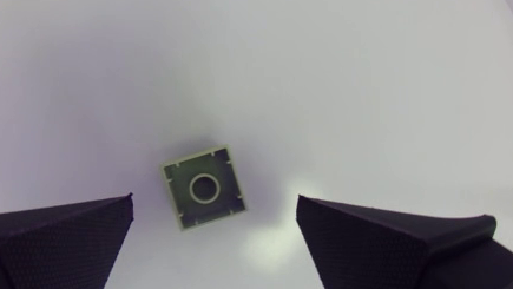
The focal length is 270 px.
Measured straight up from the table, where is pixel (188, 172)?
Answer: roughly 2.0 centimetres
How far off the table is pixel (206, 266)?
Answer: roughly 0.0 centimetres
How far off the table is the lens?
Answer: roughly 13.8 centimetres
